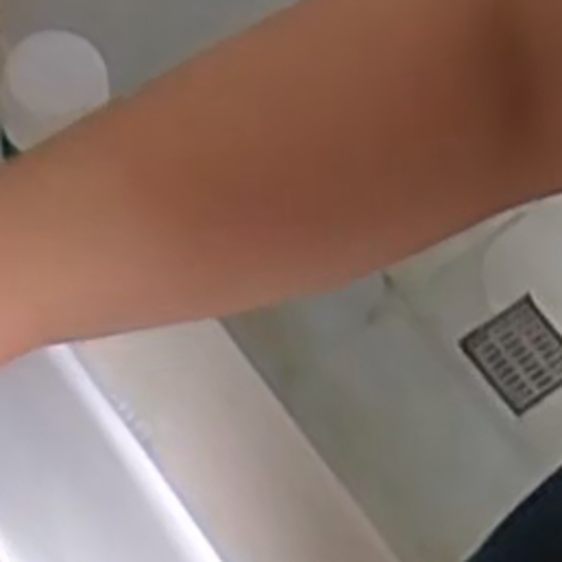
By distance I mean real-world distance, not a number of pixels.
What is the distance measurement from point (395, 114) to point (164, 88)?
0.217ft

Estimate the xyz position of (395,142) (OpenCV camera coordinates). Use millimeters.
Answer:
(33, -40, 396)

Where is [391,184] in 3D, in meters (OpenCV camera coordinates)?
(0.032, -0.028, 0.402)

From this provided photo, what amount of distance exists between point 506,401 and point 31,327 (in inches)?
45.04

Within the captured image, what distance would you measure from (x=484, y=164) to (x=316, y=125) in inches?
2.16

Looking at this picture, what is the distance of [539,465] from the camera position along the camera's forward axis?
56.86 inches

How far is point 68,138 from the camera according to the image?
38.3cm

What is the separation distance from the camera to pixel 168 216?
0.372 meters

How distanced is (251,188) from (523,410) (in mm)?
1119

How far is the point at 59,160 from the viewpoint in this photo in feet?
1.226

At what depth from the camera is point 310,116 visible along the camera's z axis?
385 millimetres

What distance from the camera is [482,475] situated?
1.441 meters

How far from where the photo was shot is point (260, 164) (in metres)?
0.382

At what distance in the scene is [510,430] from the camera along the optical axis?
145.9 cm

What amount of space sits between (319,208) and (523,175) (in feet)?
0.214

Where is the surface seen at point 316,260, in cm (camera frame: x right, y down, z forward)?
(1.0, -0.6, 40.7)

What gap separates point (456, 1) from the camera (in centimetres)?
39.3
